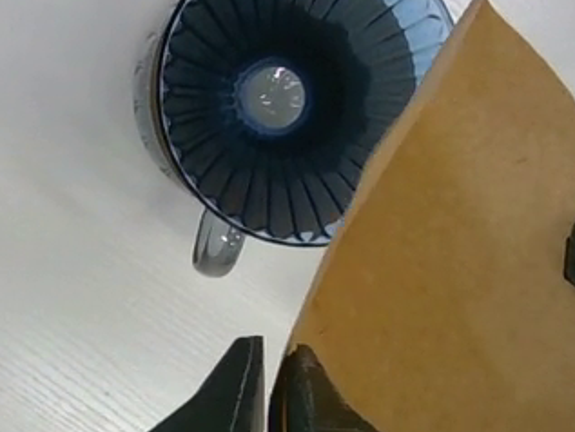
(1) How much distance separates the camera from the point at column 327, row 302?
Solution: 14.6 centimetres
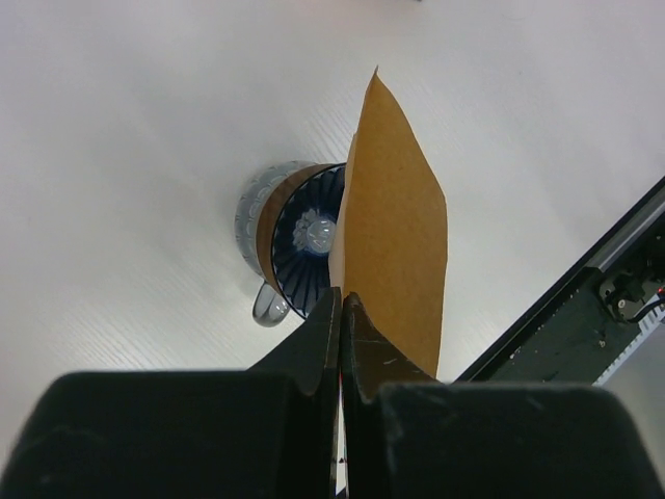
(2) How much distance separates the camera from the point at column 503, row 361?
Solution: 46.0 centimetres
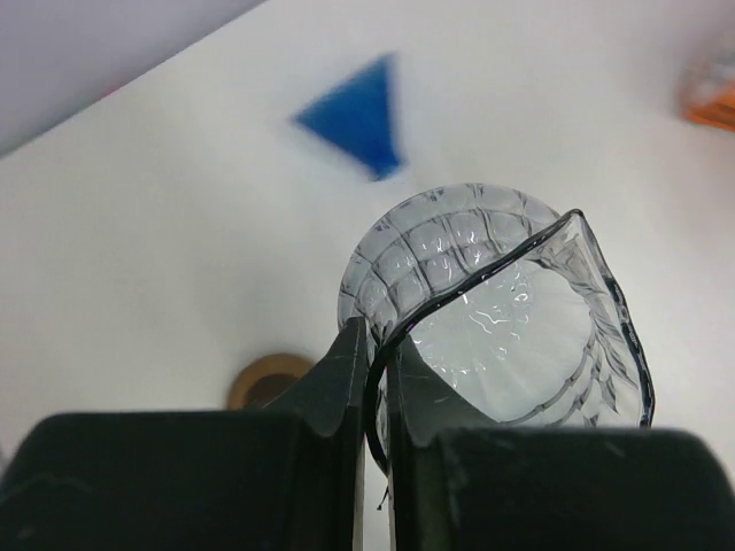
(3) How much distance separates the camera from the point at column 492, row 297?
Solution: 17.2 centimetres
